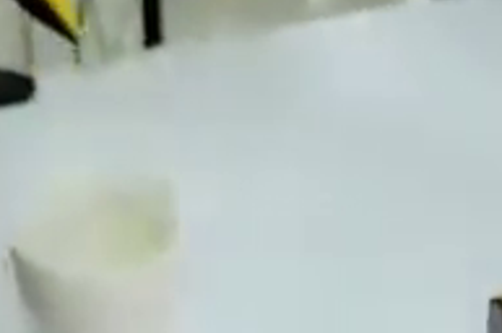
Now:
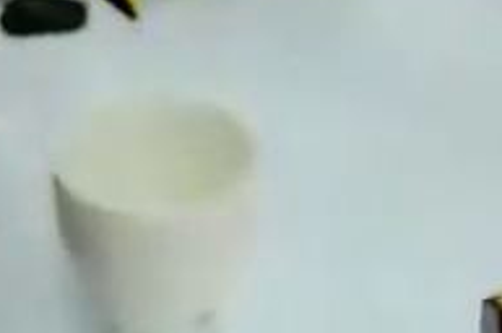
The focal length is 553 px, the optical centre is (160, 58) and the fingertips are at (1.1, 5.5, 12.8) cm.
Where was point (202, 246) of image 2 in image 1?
[145, 296]
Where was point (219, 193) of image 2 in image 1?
[150, 252]
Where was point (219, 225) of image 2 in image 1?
[151, 278]
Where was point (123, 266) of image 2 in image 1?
[76, 319]
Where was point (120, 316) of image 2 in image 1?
out of view
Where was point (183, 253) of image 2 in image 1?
[129, 303]
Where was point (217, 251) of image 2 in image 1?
[161, 299]
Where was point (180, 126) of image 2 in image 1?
[122, 199]
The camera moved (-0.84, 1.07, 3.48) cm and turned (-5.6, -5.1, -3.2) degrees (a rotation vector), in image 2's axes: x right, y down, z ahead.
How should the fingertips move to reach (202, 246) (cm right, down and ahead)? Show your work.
Match in image 1: (145, 296)
Lens distortion: too large to triangulate
Estimated depth ~ 16.9 cm
Right of the camera ~ 1.3 cm
Down from the camera ~ 6.0 cm
Offset = (right, down, depth) - fingertips = (1.3, 6.0, 16.9) - (1.1, 5.5, 12.8) = (0.2, 0.5, 4.1) cm
Is that point where the fingertips would close? no
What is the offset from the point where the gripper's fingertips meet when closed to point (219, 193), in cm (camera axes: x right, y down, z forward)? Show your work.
Match in image 1: (150, 252)
Lens distortion: too large to triangulate
Estimated depth ~ 17.2 cm
Right of the camera = (x - centre x) * depth / focal length = (219 - 160) * 17.2 / 553 = 1.8 cm
Down from the camera = (y - centre y) * depth / focal length = (193 - 58) * 17.2 / 553 = 4.2 cm
Offset = (right, down, depth) - fingertips = (1.8, 4.2, 17.2) - (1.1, 5.5, 12.8) = (0.7, -1.3, 4.4) cm
Is that point where the fingertips would close? no
